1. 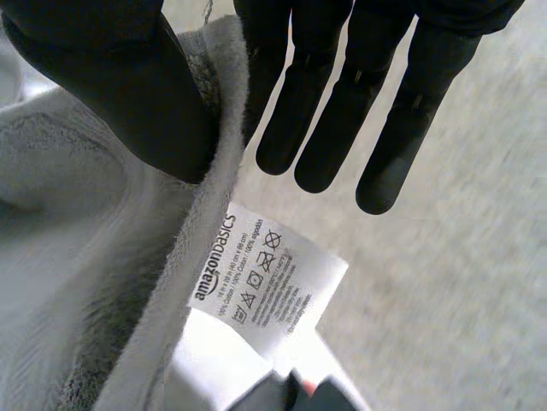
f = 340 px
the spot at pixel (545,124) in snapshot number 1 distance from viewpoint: 20 inches
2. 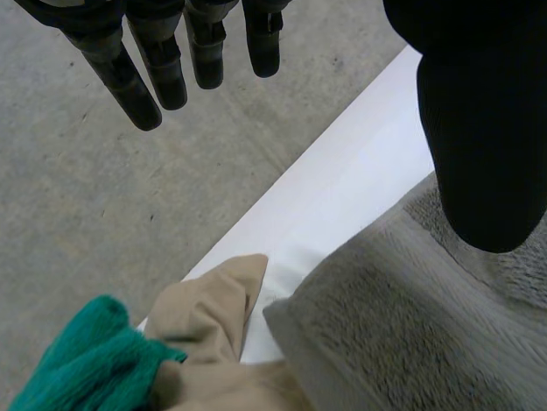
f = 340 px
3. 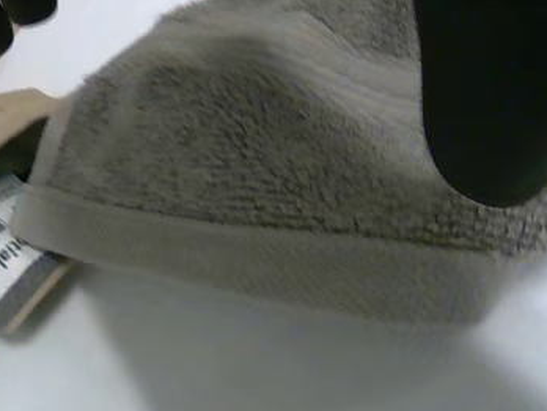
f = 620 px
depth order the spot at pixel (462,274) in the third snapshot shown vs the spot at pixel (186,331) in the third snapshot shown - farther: The spot at pixel (186,331) in the third snapshot shown
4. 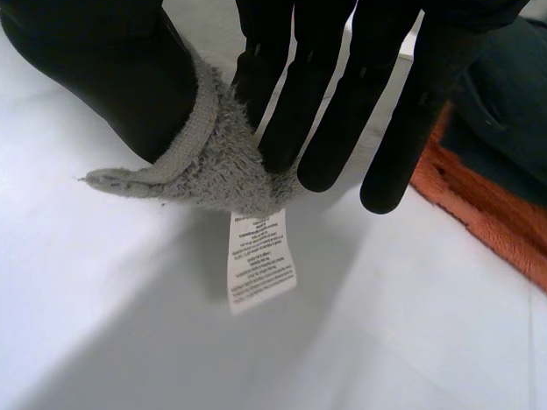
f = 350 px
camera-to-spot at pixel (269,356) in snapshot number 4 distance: 7 inches
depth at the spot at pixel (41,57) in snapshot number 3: 14 inches
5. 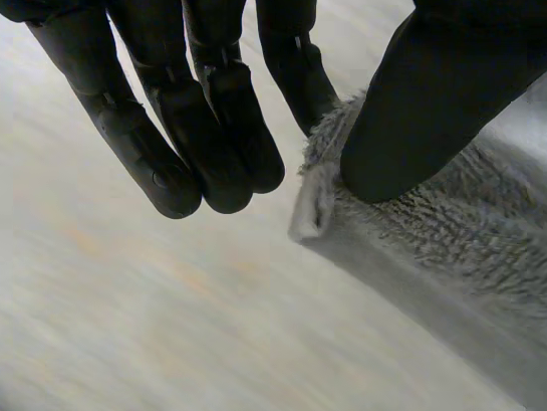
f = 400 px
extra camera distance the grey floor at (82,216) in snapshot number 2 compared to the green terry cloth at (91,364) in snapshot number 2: 11 inches
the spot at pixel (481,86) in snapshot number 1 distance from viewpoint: 22 inches
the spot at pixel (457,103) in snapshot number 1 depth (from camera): 22 inches
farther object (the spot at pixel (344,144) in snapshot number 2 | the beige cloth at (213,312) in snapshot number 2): The spot at pixel (344,144) in snapshot number 2
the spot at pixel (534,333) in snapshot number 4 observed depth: 9 inches
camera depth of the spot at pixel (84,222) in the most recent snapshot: 20 inches
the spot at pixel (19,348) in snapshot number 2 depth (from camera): 18 inches
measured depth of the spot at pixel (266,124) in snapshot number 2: 23 inches
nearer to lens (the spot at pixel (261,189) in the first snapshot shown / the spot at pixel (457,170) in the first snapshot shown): The spot at pixel (457,170) in the first snapshot shown
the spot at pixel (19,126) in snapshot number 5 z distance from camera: 21 inches
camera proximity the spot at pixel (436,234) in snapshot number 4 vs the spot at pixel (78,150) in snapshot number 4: The spot at pixel (78,150) in snapshot number 4
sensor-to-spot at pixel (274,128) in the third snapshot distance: 7 inches
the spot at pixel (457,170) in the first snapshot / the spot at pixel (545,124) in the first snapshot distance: 5 inches
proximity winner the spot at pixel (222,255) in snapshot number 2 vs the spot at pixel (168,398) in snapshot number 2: The spot at pixel (168,398) in snapshot number 2
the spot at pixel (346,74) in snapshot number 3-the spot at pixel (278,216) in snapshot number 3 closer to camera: The spot at pixel (278,216) in snapshot number 3
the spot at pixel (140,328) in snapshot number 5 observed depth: 19 inches
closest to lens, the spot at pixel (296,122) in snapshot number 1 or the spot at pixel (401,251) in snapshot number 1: The spot at pixel (296,122) in snapshot number 1
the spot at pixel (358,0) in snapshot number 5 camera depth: 22 inches
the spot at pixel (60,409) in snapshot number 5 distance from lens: 19 inches
